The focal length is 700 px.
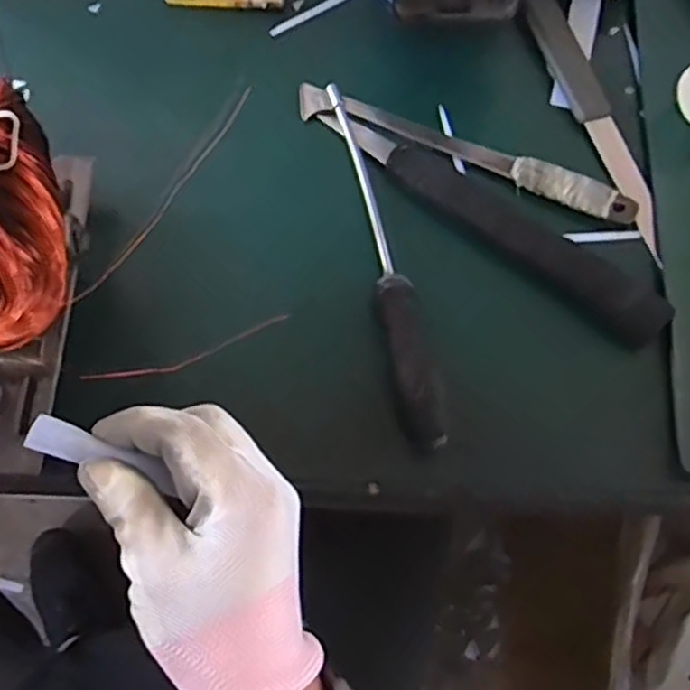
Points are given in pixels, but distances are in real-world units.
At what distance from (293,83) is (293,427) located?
24.1 centimetres

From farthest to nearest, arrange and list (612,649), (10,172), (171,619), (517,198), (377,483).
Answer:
(612,649), (517,198), (377,483), (10,172), (171,619)

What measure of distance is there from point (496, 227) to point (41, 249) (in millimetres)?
264

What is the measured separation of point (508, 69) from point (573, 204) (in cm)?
12.0

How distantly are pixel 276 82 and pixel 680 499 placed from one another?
1.204ft

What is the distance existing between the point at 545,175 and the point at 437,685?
2.763 feet

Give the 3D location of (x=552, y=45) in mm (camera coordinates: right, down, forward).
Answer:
(144, -207, 507)

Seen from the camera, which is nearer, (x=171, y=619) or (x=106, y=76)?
(x=171, y=619)

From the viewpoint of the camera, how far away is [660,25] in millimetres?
531

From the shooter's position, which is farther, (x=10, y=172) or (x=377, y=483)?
(x=377, y=483)

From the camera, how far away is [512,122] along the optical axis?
0.489 m

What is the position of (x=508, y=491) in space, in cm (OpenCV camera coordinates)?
(9.2, 8.3, 39.5)

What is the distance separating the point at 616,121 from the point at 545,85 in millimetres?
55

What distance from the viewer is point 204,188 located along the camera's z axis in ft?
1.551

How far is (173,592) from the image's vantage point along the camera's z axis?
10.20 inches

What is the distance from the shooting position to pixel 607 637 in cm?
65.5

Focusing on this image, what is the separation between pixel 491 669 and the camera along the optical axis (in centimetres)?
103.8

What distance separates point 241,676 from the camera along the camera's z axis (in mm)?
258

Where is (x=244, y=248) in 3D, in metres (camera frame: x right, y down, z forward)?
(-0.067, -0.063, 0.468)

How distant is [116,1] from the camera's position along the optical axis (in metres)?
0.525

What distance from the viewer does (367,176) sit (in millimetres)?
456

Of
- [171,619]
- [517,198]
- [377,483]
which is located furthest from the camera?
[517,198]

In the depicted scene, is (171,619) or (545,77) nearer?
(171,619)
